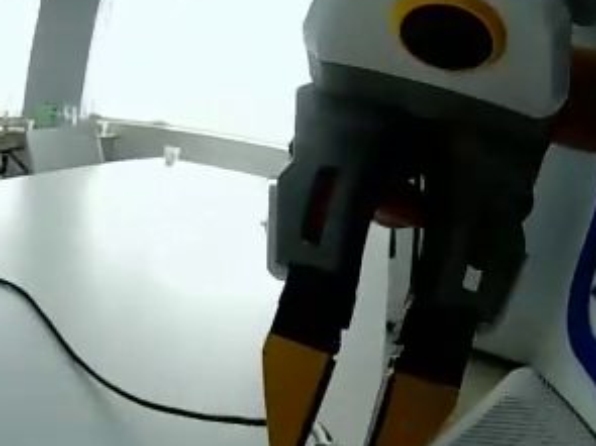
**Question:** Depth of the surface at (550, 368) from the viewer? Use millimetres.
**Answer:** 2072 millimetres

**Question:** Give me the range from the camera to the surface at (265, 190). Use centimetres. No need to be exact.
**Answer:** 169 centimetres

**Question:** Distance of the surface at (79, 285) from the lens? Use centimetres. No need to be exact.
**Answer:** 55 centimetres

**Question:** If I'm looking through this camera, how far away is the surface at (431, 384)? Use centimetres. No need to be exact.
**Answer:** 12 centimetres

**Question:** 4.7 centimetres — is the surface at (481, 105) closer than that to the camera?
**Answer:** no

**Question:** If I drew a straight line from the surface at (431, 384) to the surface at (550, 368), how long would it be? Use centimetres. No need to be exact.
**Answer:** 253 centimetres

